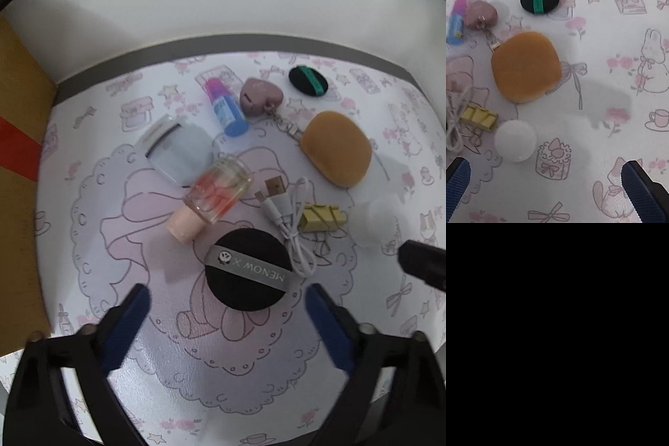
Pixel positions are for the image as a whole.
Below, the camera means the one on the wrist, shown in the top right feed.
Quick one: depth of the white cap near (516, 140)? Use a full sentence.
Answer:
From where the picture was taken, the white cap near (516, 140) is about 16.1 cm away.
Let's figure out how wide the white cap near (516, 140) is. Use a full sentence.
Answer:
To fit around the white cap near (516, 140), the fingers should spread 3.7 cm.
